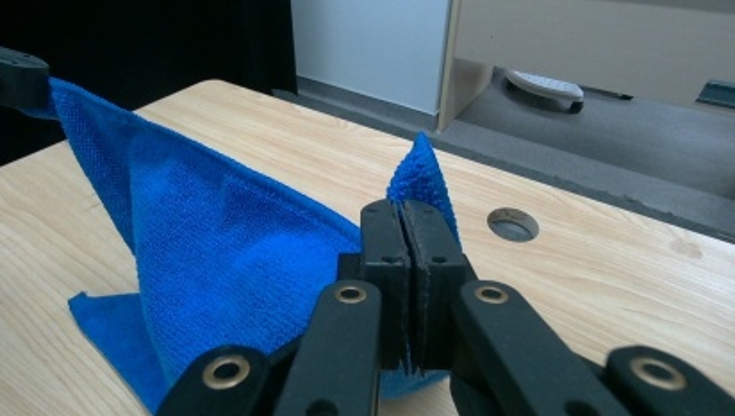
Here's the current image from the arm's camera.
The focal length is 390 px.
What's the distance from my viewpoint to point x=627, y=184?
1.36 m
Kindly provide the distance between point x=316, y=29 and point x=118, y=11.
0.76 m
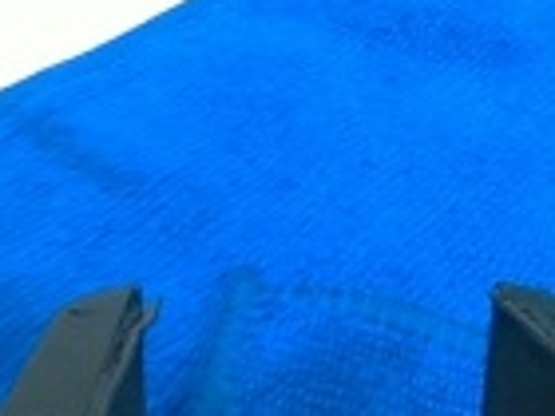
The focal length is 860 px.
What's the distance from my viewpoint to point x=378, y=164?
0.17 m
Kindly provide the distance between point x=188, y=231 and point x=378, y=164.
0.04 m
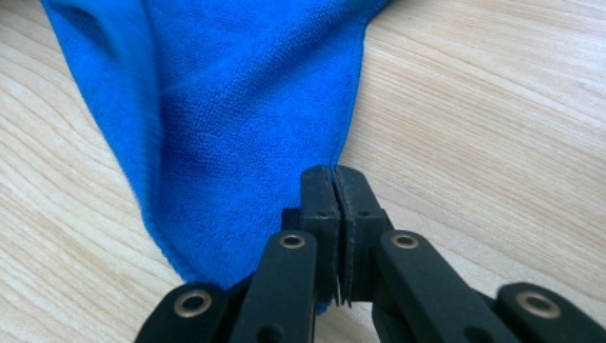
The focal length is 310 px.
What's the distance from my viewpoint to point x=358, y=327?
0.11 m
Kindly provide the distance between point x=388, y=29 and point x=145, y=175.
0.15 m
